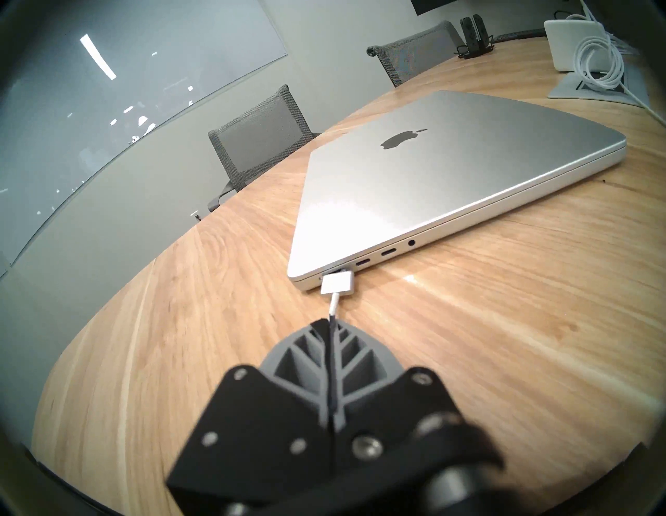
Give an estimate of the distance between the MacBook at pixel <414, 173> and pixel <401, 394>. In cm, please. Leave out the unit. 15.4
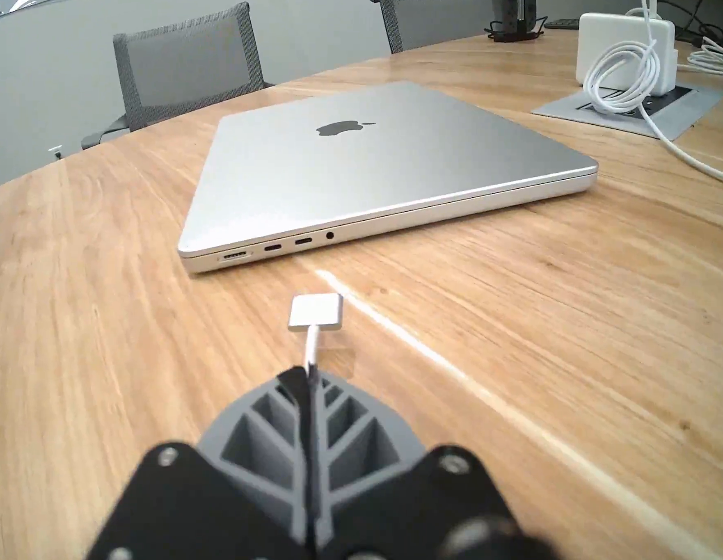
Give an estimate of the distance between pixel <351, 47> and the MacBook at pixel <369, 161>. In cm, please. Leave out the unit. 258.7
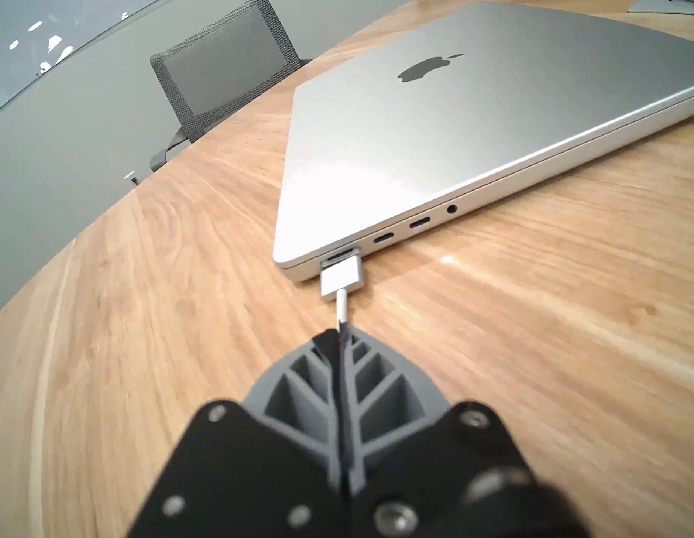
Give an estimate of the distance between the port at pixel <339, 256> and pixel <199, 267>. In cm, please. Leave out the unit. 10.6
